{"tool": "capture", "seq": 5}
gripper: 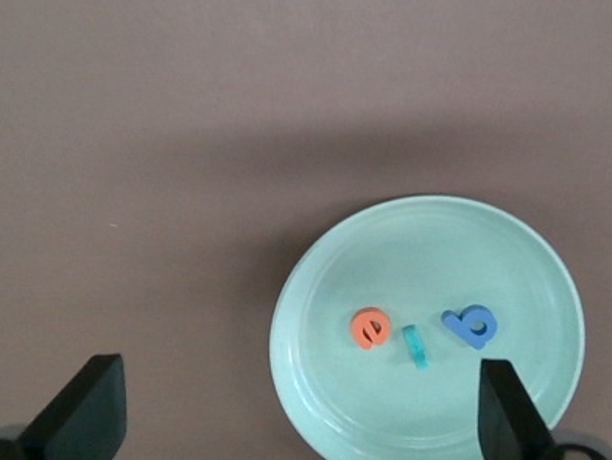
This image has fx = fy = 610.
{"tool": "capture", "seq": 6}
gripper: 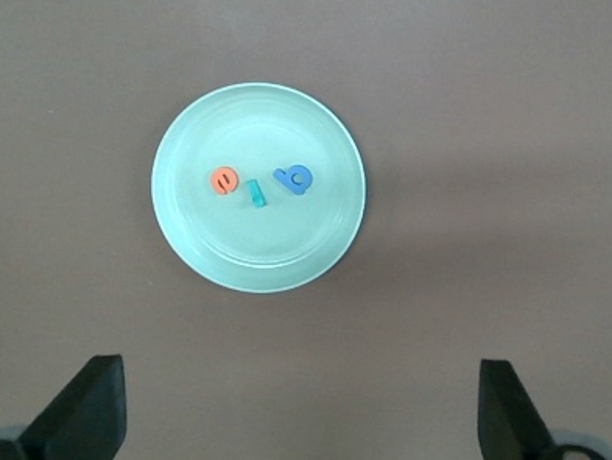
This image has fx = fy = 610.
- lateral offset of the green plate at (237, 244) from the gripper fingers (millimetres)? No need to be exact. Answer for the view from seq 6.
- 93 millimetres to the left
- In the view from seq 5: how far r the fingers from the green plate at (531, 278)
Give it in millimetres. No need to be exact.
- 252 millimetres
